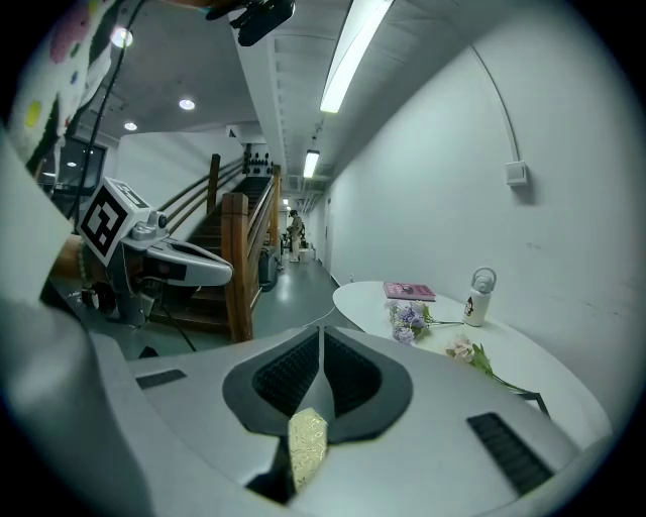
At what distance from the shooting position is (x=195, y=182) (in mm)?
2138

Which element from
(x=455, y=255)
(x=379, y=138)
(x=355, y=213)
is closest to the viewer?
(x=455, y=255)

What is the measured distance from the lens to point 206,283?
0.155m

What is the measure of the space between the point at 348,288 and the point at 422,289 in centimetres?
38.9

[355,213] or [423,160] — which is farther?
[355,213]

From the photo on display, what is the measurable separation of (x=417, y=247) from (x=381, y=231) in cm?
50.6

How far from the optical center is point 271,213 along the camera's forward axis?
115.62 inches

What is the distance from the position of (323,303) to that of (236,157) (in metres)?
4.643

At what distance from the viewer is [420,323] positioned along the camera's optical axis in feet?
1.221

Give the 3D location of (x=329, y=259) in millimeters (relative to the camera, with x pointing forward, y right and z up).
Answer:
(3508, 115, -99)

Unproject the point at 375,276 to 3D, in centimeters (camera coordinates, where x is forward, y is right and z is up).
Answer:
(147.4, 51.4, -21.5)

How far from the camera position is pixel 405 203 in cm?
103.5

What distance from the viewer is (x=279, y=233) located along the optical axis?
3257mm

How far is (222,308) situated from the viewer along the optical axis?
141.9cm

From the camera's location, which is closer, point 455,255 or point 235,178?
point 455,255

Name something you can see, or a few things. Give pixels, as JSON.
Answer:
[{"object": "seat", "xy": [306, 444]}]

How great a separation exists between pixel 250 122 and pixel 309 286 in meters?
5.089

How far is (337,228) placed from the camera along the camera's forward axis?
2883 mm
